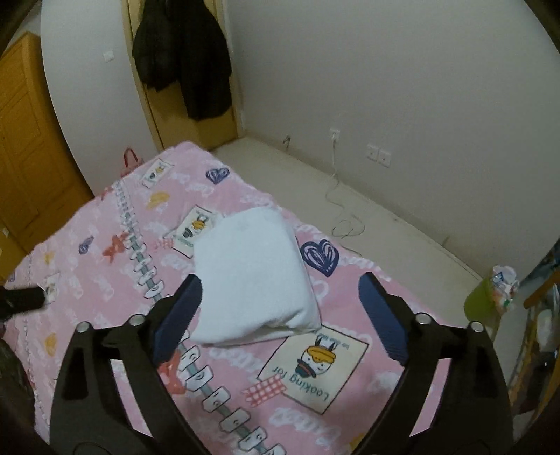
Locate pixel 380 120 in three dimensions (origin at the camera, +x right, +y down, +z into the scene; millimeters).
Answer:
(537, -534, 1003)

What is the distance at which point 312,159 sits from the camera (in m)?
1.65

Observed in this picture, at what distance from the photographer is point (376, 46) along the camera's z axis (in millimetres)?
729

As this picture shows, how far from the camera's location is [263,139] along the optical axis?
2075 millimetres

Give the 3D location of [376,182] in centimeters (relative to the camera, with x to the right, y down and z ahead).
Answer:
(59.7, -22.8, 125.8)

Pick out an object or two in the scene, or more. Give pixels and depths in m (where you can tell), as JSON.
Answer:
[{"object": "white wall", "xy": [385, 88], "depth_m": 0.855}, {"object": "loose cable", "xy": [360, 226]}, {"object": "dark coat", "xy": [186, 53], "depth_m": 1.208}, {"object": "green bin", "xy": [490, 301]}, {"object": "wooden door", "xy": [25, 140]}]

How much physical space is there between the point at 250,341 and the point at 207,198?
0.56 m

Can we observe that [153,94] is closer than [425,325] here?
No

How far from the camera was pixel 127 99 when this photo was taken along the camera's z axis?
4.219 feet

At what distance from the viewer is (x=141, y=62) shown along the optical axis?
1.08 m

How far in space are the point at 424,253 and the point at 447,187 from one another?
39.5 centimetres

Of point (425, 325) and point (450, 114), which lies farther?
point (450, 114)

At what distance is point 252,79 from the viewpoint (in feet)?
5.45

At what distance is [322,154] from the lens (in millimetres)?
1529

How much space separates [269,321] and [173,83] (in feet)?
6.49

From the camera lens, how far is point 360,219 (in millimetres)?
1249

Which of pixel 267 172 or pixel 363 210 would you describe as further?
pixel 267 172

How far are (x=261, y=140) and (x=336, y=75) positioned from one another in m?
1.20
